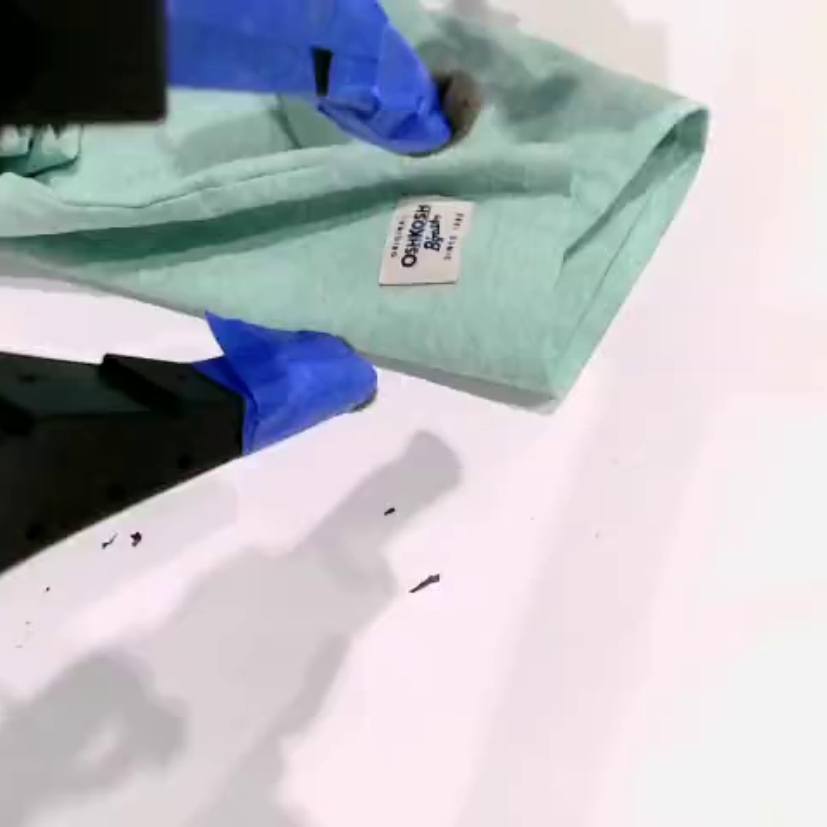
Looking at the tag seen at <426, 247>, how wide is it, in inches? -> 0.7 in.
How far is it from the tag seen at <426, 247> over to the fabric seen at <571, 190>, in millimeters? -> 35 mm.
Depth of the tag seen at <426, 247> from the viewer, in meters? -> 0.167 m.
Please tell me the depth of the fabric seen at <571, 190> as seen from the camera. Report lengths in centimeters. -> 16.5 cm.
